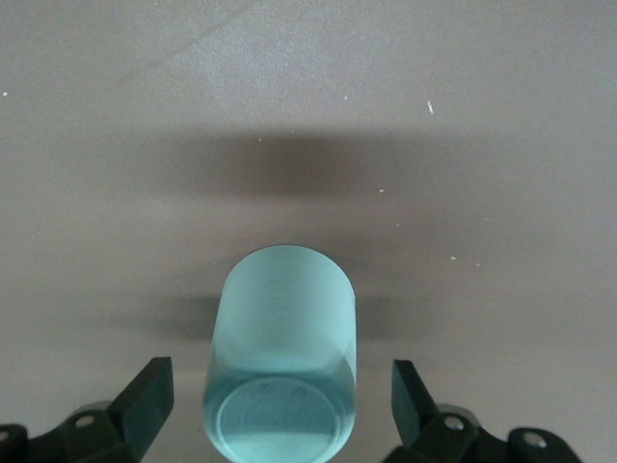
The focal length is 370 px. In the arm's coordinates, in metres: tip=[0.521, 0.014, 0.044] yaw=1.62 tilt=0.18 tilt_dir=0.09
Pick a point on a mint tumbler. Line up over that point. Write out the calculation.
Mint tumbler: at (280, 397)
Spot straight below the gripper: (286, 368)
Offset right in the image: about 0.000 m
Offset up in the image: about 0.016 m, after correcting for the viewing angle (in raw pixels, the point is below the landing spot)
Image right, in the arm's axes = (cos(yaw), sin(yaw)) = (cos(1.62), sin(1.62)) = (-0.049, 0.999)
Image up, in the arm's axes = (-sin(yaw), cos(yaw)) = (-0.999, -0.049)
Move = offset right * image right + offset up * image up = 0.000 * (-0.049, 0.999) + 0.016 * (-0.999, -0.049) = (-0.016, -0.001) m
Target = tip + move = (0.521, 0.014) + (-0.016, -0.001) = (0.505, 0.013) m
Distance to move = sqrt((-0.016)^2 + (-0.001)^2) = 0.016 m
Lined up before the move (within 0.02 m)? 0.016 < 0.02, so yes
